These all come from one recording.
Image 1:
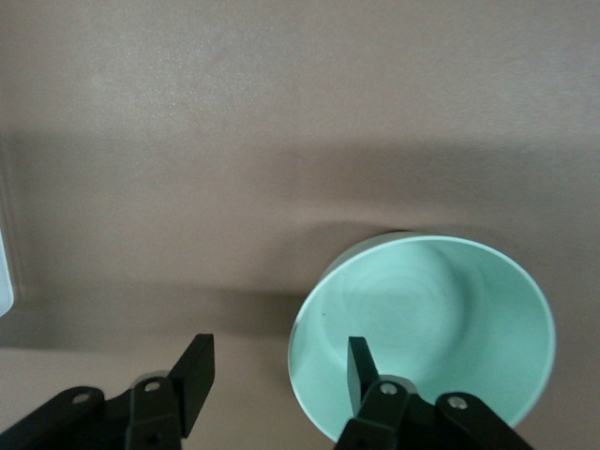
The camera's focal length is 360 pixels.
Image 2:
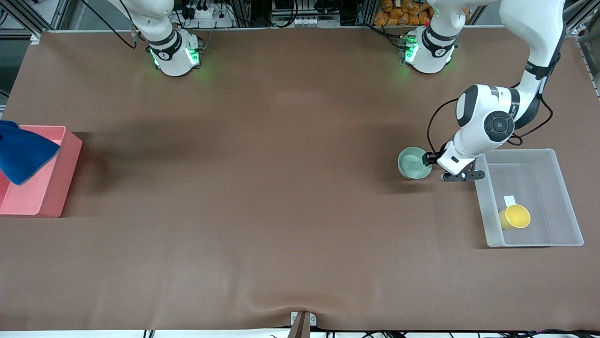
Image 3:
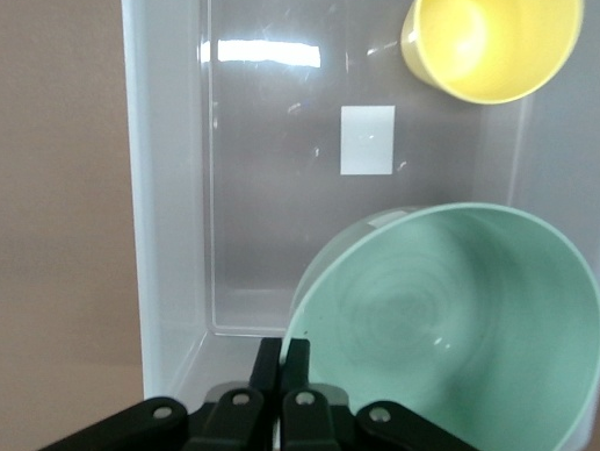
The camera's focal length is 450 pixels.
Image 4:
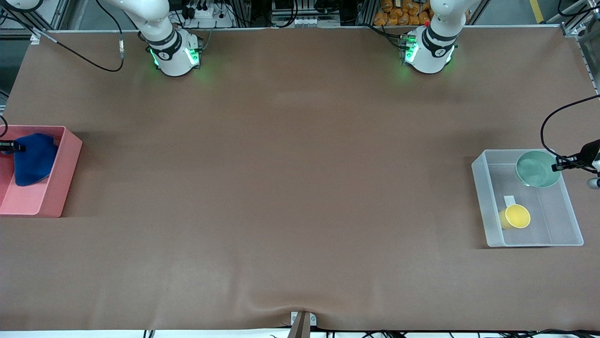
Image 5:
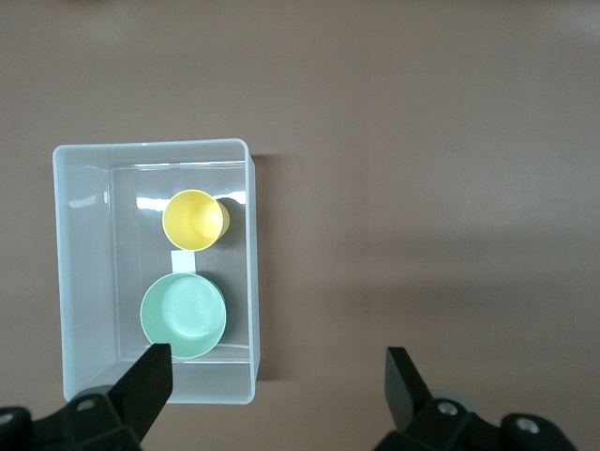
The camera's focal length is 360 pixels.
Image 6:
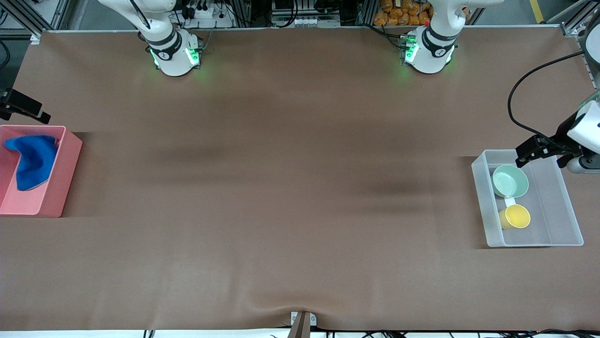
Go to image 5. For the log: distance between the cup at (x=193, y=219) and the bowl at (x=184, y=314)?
Around 5.6 inches.
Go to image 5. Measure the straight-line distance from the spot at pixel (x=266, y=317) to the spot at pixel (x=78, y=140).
~15.2 inches
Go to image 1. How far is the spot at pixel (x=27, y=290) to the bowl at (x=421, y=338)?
Around 9.2 inches.
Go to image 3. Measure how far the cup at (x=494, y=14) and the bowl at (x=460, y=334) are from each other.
Somewhere around 7.4 inches.
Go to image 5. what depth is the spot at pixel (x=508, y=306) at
That's 20.6 inches.
